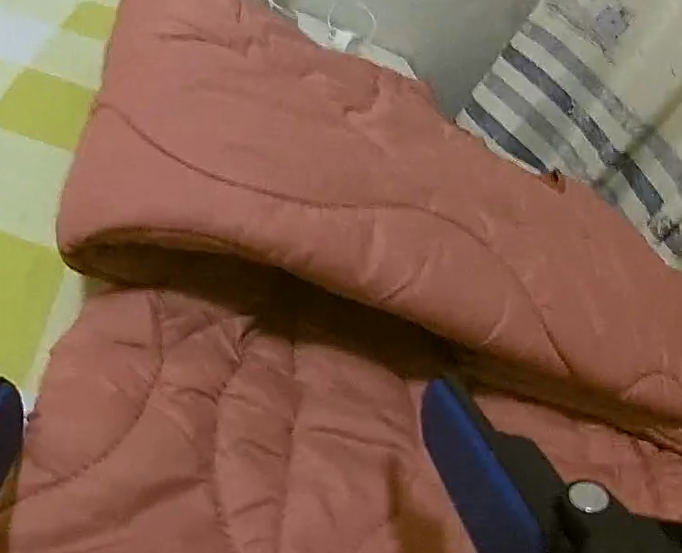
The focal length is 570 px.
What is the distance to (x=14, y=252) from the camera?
0.150 metres

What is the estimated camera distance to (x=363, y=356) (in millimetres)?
175

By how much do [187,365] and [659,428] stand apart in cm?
21.8

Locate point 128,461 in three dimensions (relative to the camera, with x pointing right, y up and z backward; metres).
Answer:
(-0.045, -0.042, -0.114)

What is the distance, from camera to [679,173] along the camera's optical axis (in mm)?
661

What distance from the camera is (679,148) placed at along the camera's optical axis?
68.8cm

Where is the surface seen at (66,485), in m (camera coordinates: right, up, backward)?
(-0.056, -0.046, -0.105)

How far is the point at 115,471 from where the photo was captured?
0.112m

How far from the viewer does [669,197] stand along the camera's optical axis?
66.1 cm

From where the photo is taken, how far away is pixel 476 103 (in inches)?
38.48

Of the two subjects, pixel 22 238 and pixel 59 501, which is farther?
pixel 22 238

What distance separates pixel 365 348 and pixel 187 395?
0.207 feet

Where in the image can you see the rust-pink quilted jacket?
(316,273)

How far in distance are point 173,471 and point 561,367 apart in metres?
0.134

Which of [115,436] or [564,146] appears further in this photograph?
[564,146]

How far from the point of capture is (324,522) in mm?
127

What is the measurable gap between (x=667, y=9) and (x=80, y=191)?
0.957 m
